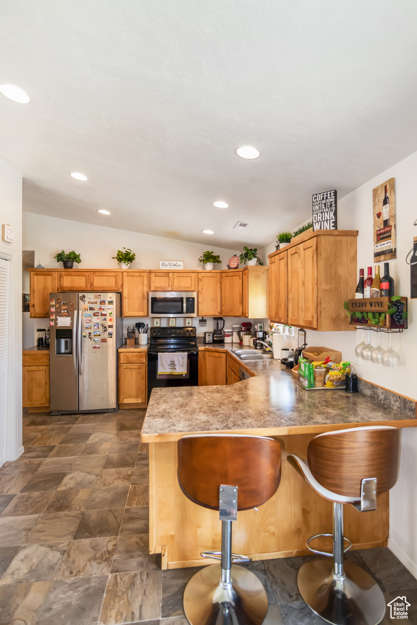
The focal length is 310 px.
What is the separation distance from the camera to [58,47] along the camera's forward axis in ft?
4.58

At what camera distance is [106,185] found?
10.2 feet

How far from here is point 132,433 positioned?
3680 mm

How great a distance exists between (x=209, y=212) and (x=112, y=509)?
2.90 m

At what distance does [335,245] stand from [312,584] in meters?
2.09

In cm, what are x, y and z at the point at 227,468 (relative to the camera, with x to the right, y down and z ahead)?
(8, 67, 132)

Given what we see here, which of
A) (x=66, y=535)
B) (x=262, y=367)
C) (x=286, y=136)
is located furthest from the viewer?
(x=262, y=367)

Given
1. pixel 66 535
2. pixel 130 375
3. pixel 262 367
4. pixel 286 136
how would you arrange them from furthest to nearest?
pixel 130 375 > pixel 262 367 > pixel 66 535 > pixel 286 136

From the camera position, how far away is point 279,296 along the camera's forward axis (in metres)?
3.16

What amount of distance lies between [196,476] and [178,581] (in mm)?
831

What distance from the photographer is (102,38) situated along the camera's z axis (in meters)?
1.28

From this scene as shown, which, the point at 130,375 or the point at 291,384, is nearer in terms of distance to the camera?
the point at 291,384

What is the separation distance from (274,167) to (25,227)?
4359 mm

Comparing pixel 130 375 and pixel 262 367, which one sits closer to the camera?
pixel 262 367

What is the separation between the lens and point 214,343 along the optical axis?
5016mm

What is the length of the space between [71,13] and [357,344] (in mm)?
2432

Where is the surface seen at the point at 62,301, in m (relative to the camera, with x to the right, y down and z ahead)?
(-2.02, -0.15, 4.24)

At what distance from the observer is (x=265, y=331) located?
15.5 ft

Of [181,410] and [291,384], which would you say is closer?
[181,410]

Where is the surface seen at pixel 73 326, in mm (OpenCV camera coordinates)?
(-1872, 194, 4242)

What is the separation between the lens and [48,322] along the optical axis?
4910 mm

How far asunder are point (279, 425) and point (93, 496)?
1.79m

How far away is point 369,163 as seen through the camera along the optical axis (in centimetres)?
187
